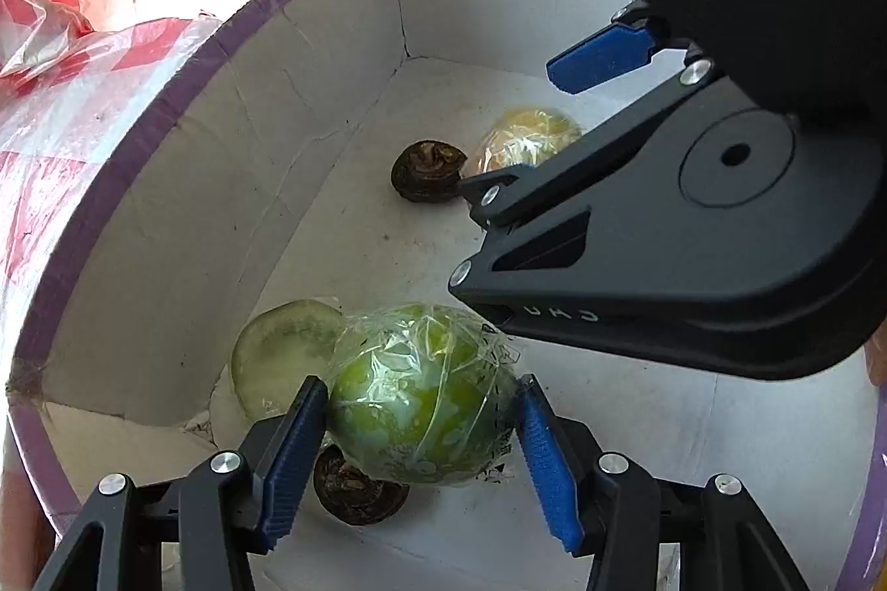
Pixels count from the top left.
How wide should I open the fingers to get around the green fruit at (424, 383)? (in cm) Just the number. 4.9
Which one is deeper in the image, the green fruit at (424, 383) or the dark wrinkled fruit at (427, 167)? dark wrinkled fruit
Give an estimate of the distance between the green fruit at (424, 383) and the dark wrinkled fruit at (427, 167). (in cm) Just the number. 13.0
